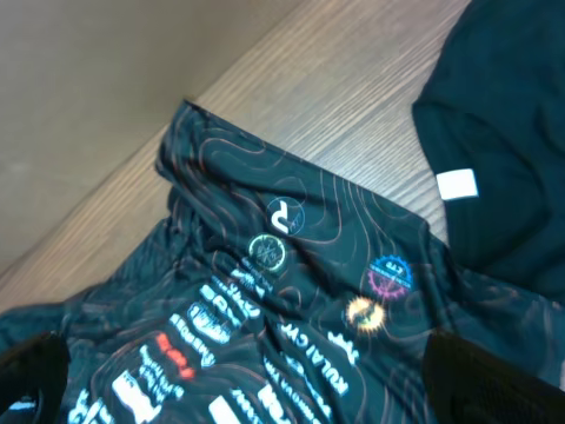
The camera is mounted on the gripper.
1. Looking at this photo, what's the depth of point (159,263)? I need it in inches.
19.0 inches
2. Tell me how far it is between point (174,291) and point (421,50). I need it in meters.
0.401 meters
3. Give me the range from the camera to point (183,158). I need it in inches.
18.8 inches
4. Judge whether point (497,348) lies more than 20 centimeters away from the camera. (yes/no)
yes
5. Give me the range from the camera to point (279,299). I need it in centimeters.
42.8 centimeters
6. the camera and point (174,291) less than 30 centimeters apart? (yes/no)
no
